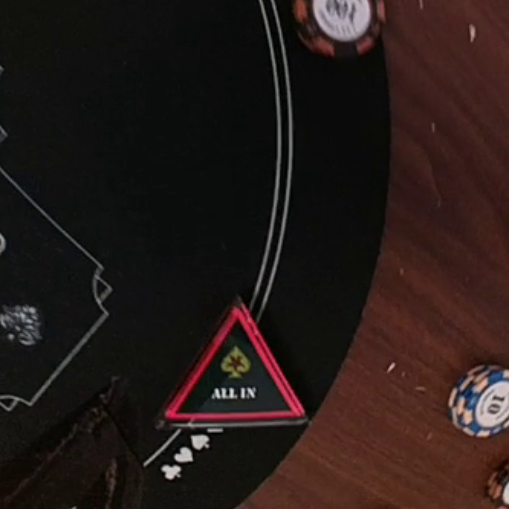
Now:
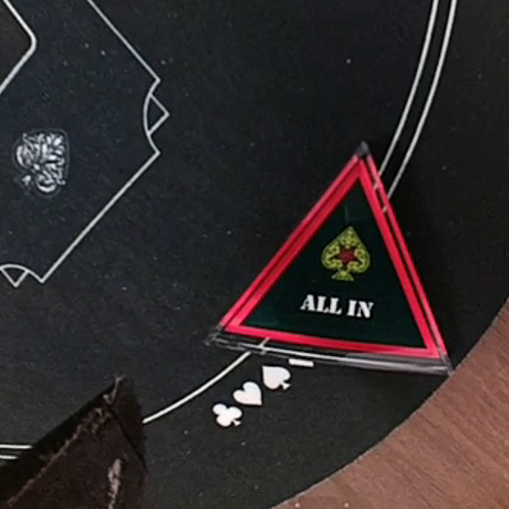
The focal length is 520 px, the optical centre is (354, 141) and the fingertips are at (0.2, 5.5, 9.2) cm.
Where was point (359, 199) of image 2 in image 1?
[239, 329]
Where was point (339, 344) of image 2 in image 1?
[237, 415]
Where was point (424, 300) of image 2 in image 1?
[286, 382]
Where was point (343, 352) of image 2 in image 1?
[240, 420]
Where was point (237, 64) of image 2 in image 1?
[153, 253]
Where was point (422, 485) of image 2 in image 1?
[306, 498]
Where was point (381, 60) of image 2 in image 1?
[243, 242]
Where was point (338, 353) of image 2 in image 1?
[238, 421]
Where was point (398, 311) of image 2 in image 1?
[271, 391]
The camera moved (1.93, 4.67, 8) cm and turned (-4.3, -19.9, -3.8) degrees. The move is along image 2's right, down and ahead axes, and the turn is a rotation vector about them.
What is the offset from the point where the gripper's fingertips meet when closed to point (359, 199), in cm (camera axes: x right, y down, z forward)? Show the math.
Same point in image 1: (239, 329)
Lens distortion: too large to triangulate
Depth by eye ≈ 13.3 cm
Right of the camera = (x - centre x) * depth / focal length = (359 - 354) * 13.3 / 520 = 0.1 cm
Down from the camera = (y - centre y) * depth / focal length = (199 - 141) * 13.3 / 520 = 1.5 cm
From the fingertips = (right, down, depth) - fingertips = (0.1, 1.5, 13.3) - (0.2, 5.5, 9.2) = (-0.1, -4.0, 4.1) cm
Would the fingertips close on that exact spot? no
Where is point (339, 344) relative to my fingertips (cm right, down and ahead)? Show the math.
Same point in image 1: (237, 415)
Lens distortion: too large to triangulate
Depth by eye ≈ 13.5 cm
Right of the camera ≈ -0.4 cm
Down from the camera ≈ 5.6 cm
From the fingertips = (right, down, depth) - fingertips = (-0.4, 5.6, 13.5) - (0.2, 5.5, 9.2) = (-0.6, 0.1, 4.3) cm
Would the fingertips close on that exact spot? no
